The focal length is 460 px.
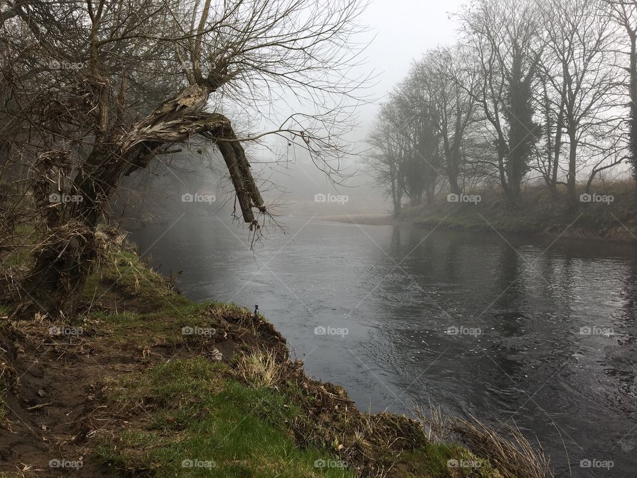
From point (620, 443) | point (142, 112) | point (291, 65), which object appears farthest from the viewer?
point (142, 112)

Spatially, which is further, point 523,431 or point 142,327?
point 142,327

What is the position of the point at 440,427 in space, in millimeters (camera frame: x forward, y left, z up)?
(6020, -1587, -2452)

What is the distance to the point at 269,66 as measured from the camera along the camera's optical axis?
8852 millimetres

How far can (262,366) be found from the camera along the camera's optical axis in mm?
6172

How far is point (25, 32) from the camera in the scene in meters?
8.98

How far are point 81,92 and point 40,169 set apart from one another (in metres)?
1.61

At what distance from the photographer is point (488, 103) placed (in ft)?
124

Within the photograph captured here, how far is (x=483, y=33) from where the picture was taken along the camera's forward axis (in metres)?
32.6

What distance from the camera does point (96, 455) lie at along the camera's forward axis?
12.7 feet

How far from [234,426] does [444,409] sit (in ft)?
11.5

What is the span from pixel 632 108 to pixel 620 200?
16.8ft

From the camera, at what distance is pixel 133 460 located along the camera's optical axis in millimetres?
3801

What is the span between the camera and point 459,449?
539 centimetres

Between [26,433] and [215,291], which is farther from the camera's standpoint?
[215,291]

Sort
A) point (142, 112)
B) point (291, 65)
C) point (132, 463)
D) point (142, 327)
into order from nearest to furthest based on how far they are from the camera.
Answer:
point (132, 463)
point (142, 327)
point (291, 65)
point (142, 112)

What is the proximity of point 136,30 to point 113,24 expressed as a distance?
0.47m

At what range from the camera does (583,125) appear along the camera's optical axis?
26953 millimetres

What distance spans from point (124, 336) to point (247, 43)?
569 centimetres

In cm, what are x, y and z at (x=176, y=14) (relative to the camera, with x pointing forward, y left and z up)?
(834, 257, 405)

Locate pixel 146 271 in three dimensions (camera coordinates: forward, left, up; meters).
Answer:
(11.81, 4.40, -0.84)

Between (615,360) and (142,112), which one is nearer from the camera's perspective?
(615,360)

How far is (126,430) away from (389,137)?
50.6 m
